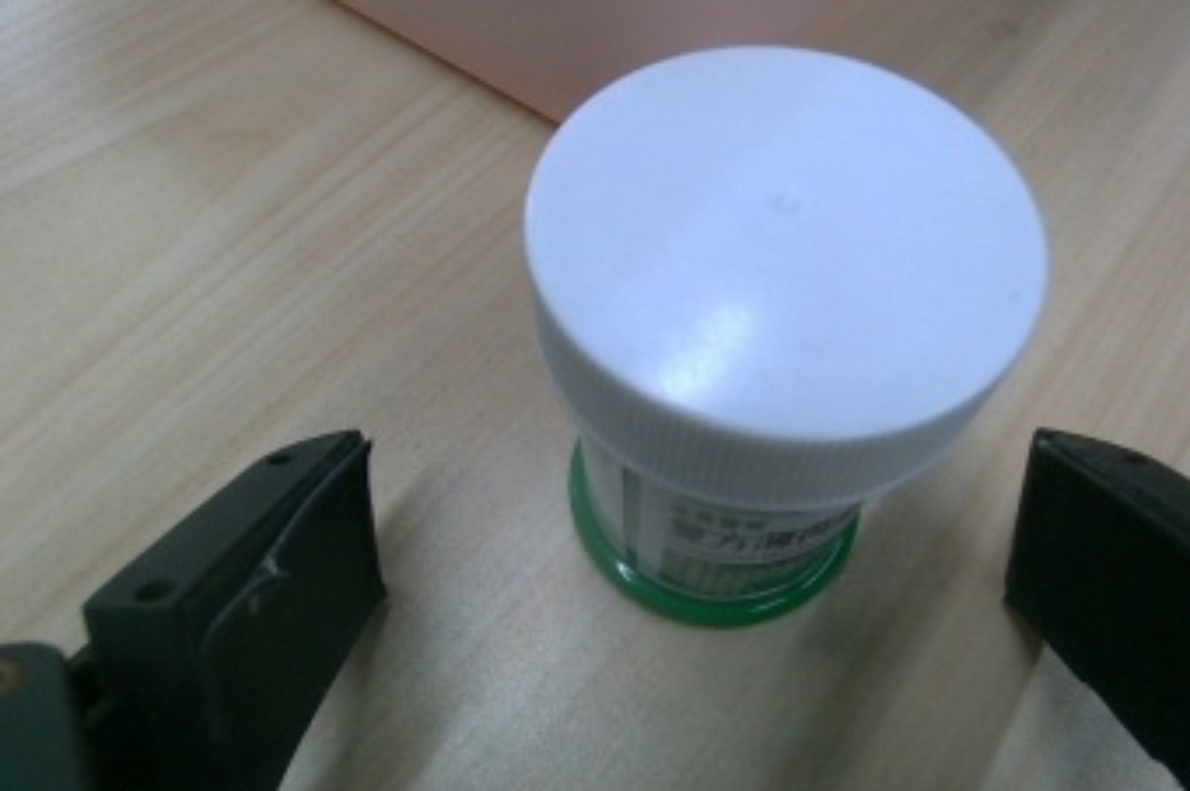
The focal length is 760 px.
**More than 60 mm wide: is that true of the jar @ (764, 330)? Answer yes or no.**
No

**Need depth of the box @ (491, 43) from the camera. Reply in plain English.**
The depth is 137 mm.

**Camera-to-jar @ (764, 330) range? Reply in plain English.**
54 mm or so.

